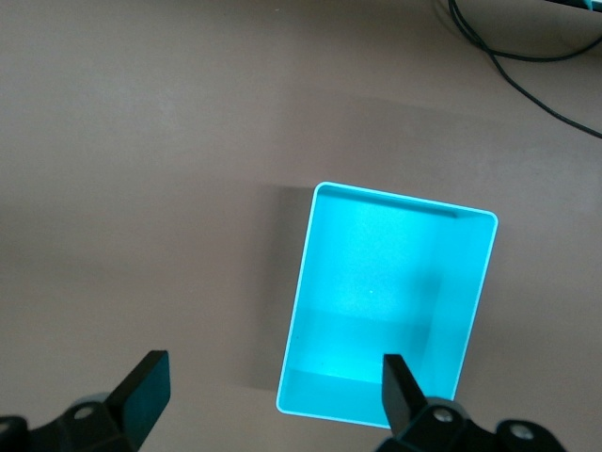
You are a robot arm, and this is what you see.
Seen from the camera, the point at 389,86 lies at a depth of 54.2 centimeters.
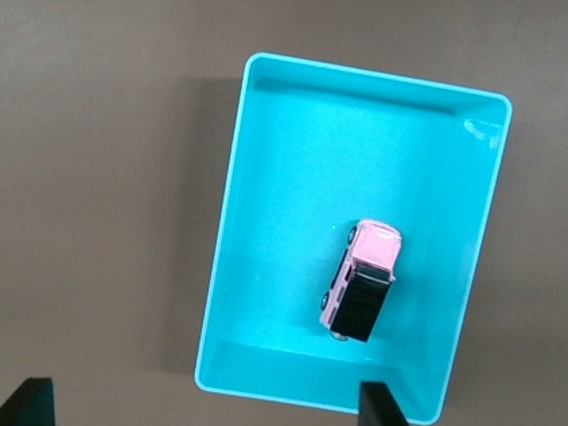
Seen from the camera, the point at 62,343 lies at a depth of 58.3 centimeters.
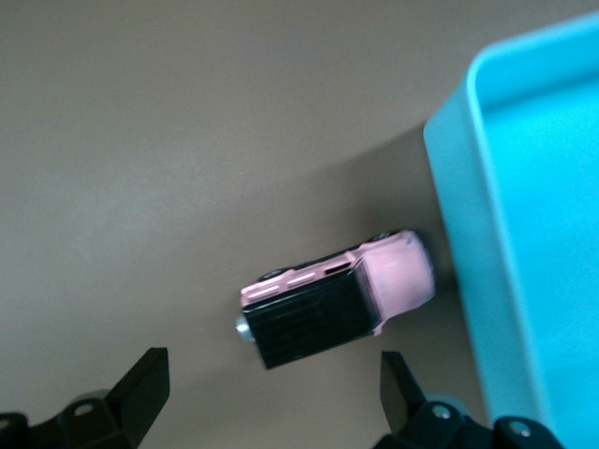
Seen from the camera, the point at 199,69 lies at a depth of 25.4 centimeters.
